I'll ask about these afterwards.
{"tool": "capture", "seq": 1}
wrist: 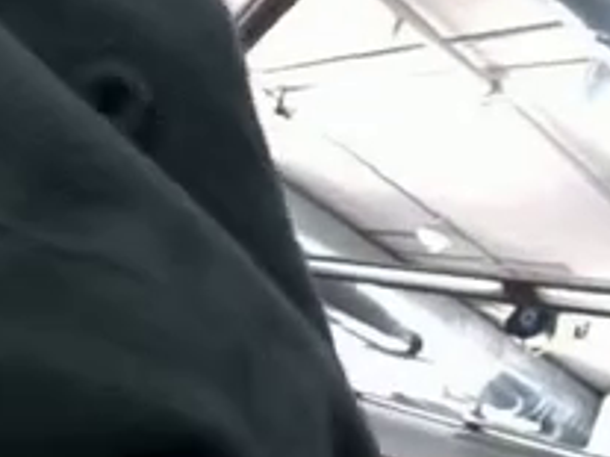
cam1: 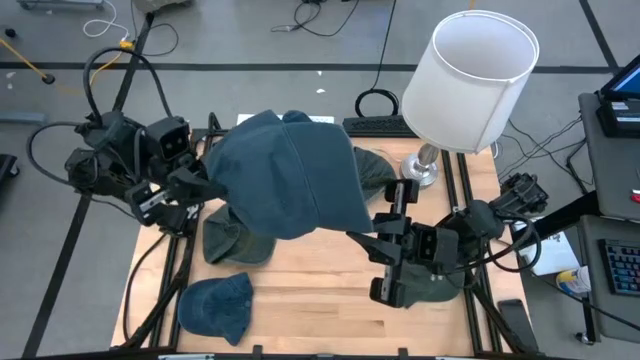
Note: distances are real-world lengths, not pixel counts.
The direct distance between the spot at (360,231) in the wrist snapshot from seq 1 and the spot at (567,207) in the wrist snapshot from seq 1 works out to 1.4 meters.
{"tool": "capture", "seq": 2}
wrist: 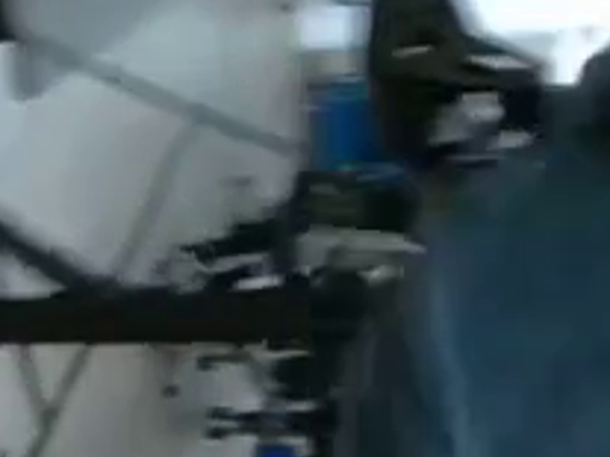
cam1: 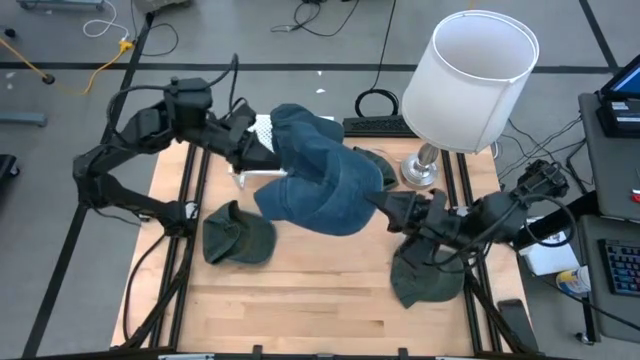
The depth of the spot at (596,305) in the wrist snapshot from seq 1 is 3.2 meters.
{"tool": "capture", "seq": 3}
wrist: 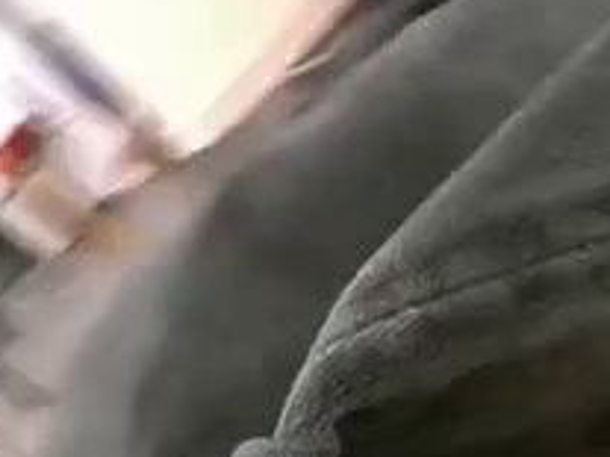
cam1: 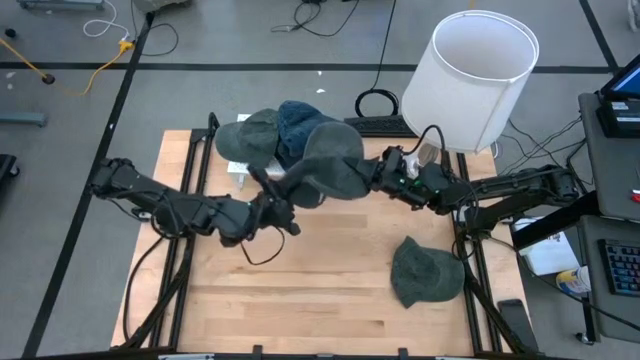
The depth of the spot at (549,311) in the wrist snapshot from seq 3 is 0.1 meters.
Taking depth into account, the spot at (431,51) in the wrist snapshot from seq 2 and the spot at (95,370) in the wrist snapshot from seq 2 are 3.3 meters apart.
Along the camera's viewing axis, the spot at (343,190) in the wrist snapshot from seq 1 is 5.1 meters out.
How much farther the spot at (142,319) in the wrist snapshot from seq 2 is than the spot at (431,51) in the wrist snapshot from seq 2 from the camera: 0.3 meters.
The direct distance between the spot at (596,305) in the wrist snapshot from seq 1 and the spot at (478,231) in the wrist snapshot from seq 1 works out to 1.7 meters.
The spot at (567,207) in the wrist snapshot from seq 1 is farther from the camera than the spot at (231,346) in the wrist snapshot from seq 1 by 4.3 meters.
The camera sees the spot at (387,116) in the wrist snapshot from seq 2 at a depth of 0.5 meters.
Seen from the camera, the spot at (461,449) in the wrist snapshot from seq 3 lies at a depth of 0.1 meters.
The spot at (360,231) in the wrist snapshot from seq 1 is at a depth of 5.4 meters.
